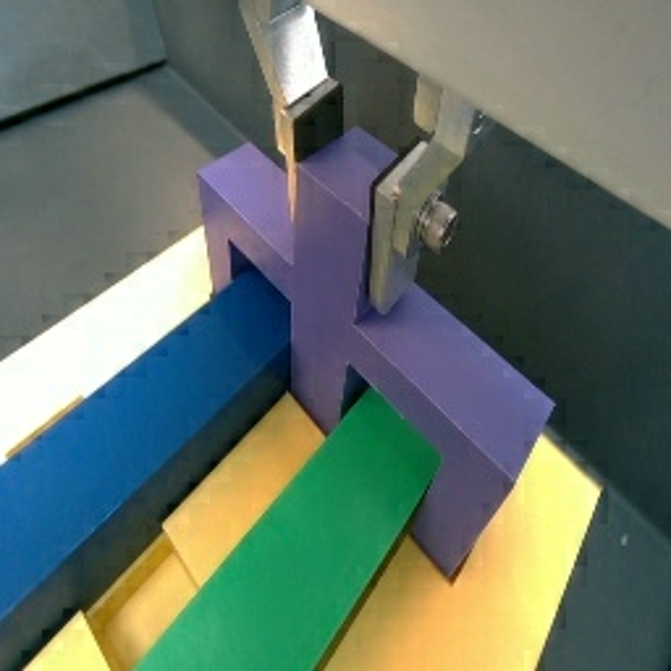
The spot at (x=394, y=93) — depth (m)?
0.266 m or so.
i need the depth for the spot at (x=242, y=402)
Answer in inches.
I'd say 6.7 in.
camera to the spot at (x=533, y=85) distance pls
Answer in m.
The spot at (x=533, y=85) sits about 0.066 m away.
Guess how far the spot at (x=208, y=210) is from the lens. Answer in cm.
Depth: 18.6 cm.
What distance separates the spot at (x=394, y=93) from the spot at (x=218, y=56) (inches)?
About 7.5 in, straight-line.
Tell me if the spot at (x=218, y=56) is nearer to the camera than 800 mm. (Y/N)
Y.
